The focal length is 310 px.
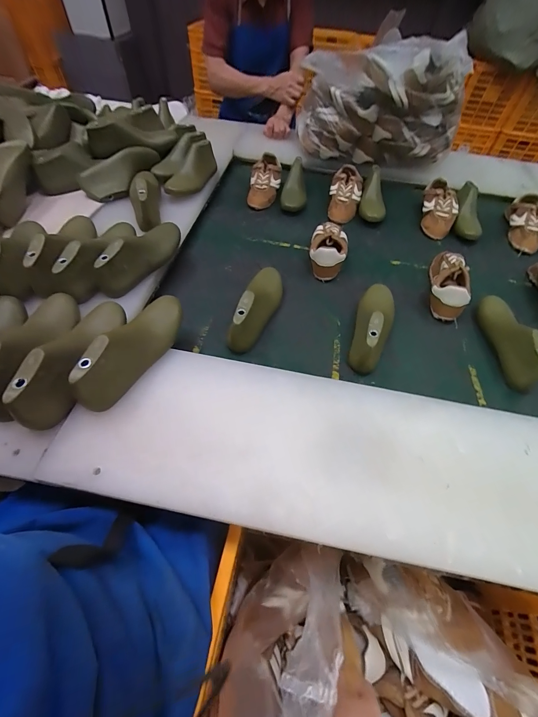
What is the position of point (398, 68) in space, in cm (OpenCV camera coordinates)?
(33.9, -76.0, 80.2)

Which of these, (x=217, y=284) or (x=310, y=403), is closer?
(x=310, y=403)

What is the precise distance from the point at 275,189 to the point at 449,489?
2.939 ft

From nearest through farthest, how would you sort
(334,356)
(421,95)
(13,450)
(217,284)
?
(13,450)
(334,356)
(217,284)
(421,95)

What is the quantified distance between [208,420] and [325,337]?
1.014 feet

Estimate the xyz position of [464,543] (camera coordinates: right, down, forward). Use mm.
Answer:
(251, 237, 393)

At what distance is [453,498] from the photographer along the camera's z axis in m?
0.427

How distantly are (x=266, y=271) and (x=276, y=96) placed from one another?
0.911m

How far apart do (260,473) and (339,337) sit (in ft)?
1.101

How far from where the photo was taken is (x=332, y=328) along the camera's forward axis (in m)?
0.656

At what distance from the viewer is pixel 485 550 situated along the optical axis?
0.388 metres

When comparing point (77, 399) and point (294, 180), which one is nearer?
point (77, 399)

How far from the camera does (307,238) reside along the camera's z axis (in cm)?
86.1

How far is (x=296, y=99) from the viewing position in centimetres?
114.4

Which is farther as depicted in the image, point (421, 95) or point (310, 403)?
point (421, 95)

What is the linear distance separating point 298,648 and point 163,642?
0.144m

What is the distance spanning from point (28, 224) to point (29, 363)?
453mm

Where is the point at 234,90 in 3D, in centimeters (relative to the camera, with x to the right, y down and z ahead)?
(-12.5, -96.9, 110.6)

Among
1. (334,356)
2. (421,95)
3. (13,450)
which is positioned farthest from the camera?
(421,95)

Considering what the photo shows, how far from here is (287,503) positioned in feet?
1.342

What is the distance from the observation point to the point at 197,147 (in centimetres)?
81.6

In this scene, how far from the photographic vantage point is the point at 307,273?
0.753 metres

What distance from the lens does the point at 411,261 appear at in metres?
0.808
